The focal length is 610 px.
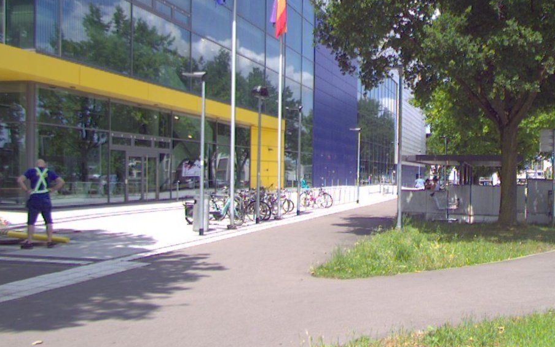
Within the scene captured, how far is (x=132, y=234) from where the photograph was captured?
16.1 m

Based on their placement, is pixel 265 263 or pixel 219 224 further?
pixel 219 224

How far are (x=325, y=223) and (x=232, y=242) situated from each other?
20.6 feet

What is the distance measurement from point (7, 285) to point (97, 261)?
7.62 feet

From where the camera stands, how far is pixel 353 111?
65431mm

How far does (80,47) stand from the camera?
4941 centimetres

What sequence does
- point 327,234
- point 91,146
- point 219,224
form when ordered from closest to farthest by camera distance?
point 327,234 < point 219,224 < point 91,146

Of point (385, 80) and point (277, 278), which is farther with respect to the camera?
point (385, 80)

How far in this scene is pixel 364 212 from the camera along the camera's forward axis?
26.0 m

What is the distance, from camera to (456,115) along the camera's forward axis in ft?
75.8

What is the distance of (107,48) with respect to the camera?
46.1 metres

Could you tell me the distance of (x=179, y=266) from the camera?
35.8ft

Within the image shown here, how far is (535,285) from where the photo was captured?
8359 millimetres

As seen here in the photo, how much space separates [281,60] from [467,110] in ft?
22.3

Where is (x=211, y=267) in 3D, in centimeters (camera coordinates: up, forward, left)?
(-159, 1089, 114)

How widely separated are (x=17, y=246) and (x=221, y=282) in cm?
638

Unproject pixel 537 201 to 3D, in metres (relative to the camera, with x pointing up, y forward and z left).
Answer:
(-0.96, 21.06, -9.35)

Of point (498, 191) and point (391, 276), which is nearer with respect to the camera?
point (391, 276)

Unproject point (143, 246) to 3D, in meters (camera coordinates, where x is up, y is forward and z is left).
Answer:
(-1.54, 13.83, 2.91)

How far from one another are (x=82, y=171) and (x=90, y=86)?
29474mm

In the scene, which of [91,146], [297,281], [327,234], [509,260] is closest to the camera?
[297,281]

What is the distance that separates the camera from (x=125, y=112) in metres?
54.4

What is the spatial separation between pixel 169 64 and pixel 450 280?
4290 cm
